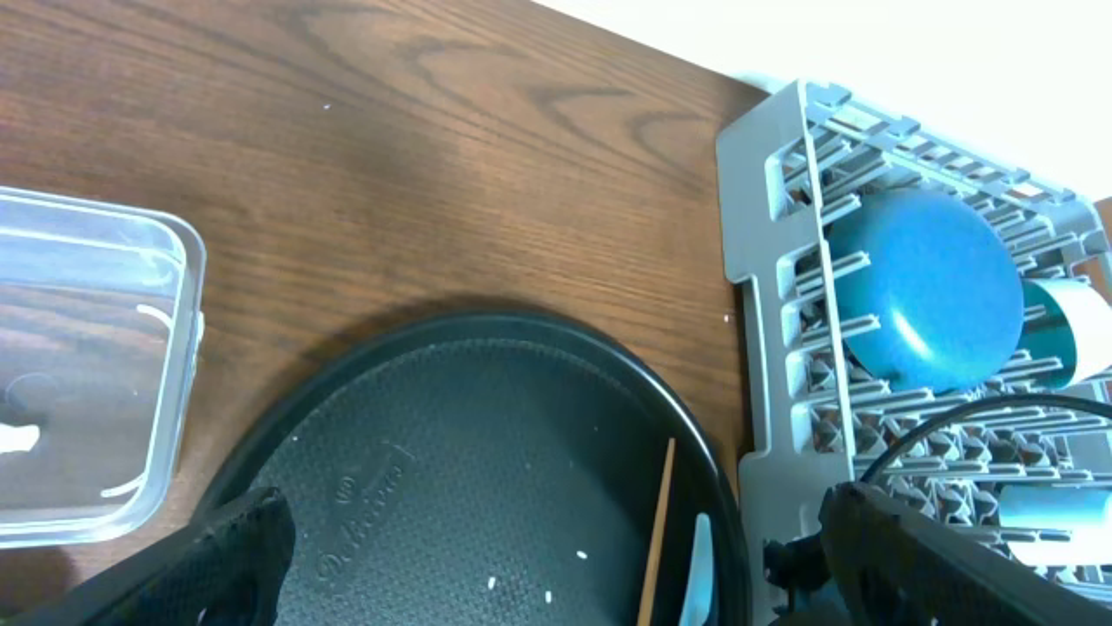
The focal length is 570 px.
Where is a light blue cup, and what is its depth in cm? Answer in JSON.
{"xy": [940, 289], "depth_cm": 46.6}
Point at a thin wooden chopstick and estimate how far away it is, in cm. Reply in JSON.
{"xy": [669, 458], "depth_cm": 42.4}
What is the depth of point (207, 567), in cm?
7.3
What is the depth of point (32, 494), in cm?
27.0
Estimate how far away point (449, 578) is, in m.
0.34
